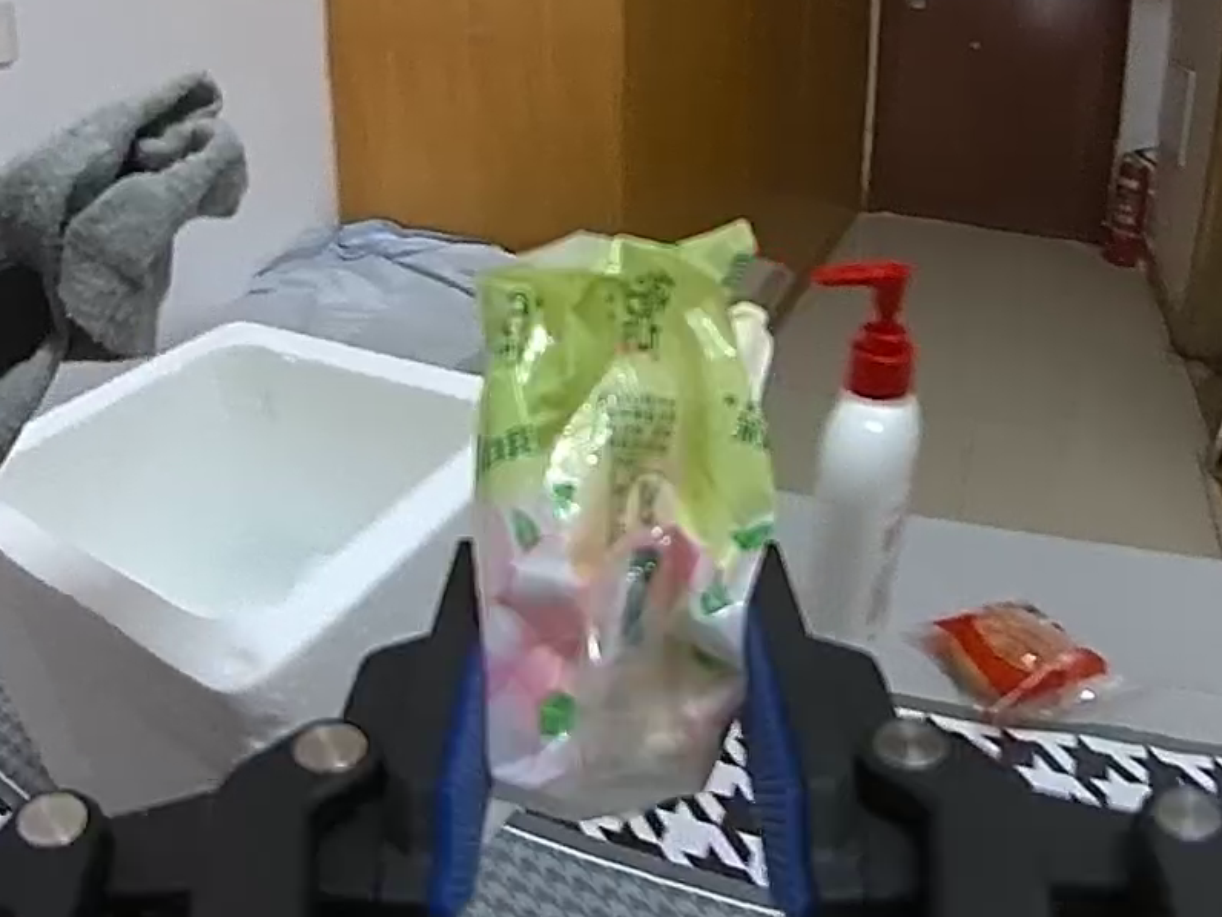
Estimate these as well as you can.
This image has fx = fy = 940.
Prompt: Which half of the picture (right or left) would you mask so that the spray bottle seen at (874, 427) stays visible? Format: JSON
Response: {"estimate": "left"}

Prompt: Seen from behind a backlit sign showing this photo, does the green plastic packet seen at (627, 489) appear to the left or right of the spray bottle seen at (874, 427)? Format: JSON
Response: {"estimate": "right"}

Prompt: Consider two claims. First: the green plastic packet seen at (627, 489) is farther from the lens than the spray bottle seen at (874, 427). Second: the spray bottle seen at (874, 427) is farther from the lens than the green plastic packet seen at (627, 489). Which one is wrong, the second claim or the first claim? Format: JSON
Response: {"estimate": "the first claim"}

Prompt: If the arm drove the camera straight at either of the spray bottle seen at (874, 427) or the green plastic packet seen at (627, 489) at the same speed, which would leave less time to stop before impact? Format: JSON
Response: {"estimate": "the green plastic packet"}

